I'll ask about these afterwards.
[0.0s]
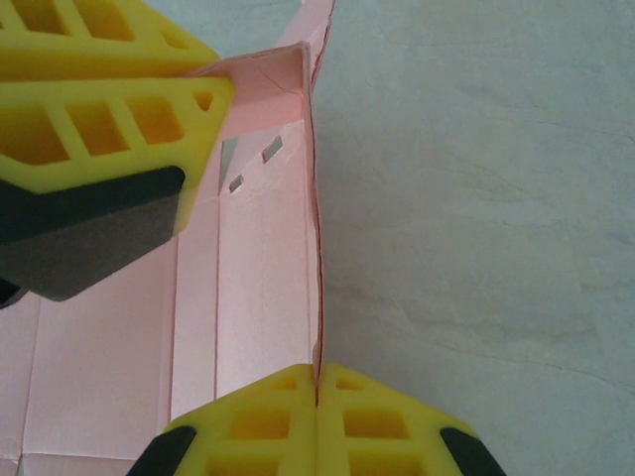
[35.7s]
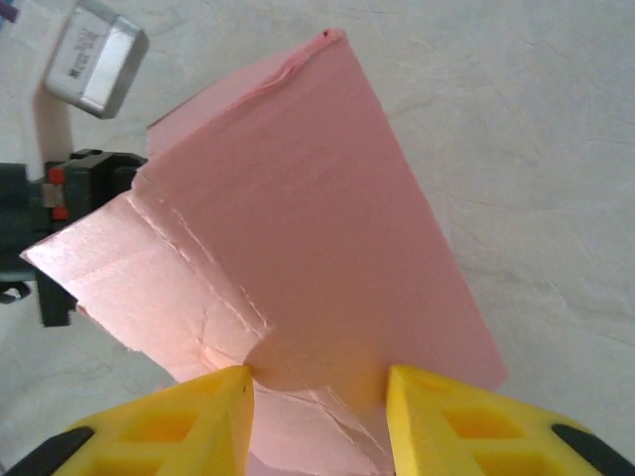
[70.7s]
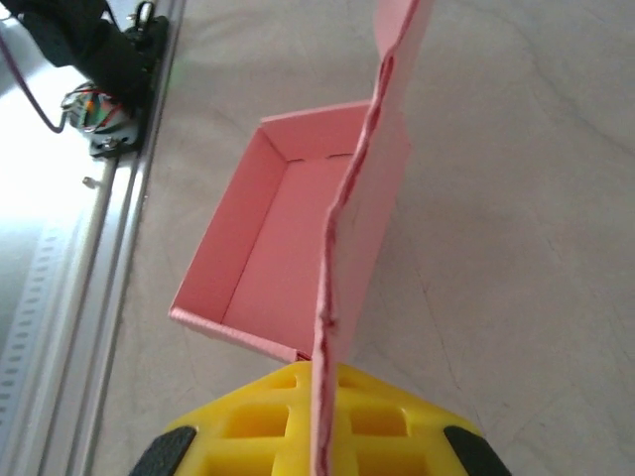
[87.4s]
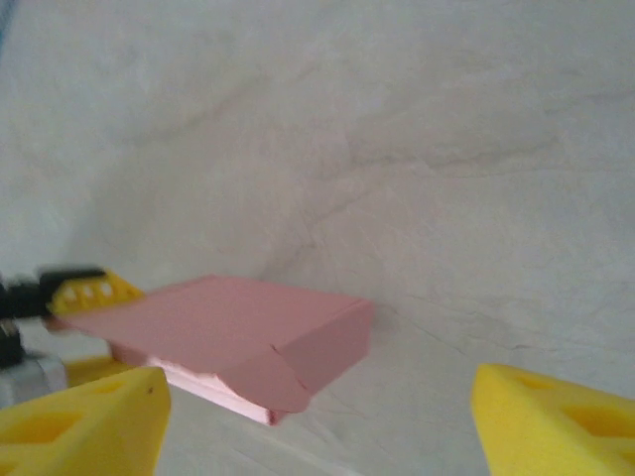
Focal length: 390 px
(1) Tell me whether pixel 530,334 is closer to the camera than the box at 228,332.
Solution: Nope
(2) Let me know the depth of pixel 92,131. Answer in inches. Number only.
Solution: 19.2
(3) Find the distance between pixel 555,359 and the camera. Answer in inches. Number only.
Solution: 10.0
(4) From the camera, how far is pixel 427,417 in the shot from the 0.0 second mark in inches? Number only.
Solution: 2.6
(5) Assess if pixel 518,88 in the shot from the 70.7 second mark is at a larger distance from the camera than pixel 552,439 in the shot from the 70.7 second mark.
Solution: Yep
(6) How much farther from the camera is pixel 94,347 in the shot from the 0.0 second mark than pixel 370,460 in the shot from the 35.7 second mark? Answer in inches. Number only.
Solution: 5.3
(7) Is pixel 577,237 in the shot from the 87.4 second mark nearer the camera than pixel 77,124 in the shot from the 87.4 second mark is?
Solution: Yep
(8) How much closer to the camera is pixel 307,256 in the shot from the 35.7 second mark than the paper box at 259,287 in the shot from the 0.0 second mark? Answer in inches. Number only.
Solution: 5.8
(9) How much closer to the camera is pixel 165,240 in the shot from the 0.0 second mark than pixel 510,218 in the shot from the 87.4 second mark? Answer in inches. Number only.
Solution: 7.3
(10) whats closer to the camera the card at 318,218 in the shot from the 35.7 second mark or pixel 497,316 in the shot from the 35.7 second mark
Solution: card at 318,218 in the shot from the 35.7 second mark
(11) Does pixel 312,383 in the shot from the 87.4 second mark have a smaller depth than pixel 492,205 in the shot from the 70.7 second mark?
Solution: Yep
